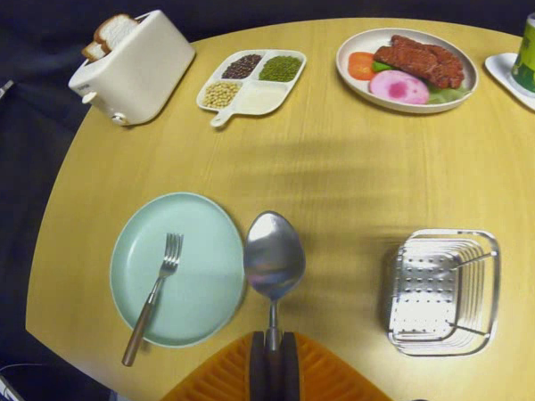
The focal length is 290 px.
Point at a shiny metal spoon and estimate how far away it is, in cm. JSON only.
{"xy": [275, 257], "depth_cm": 15.9}
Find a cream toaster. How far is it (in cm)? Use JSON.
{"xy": [136, 73], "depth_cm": 38.2}
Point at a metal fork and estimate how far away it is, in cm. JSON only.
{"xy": [148, 308], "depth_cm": 31.8}
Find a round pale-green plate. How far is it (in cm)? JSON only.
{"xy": [199, 291], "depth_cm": 32.9}
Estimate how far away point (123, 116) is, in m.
0.439
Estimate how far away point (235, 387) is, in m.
0.088
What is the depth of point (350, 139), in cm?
33.9
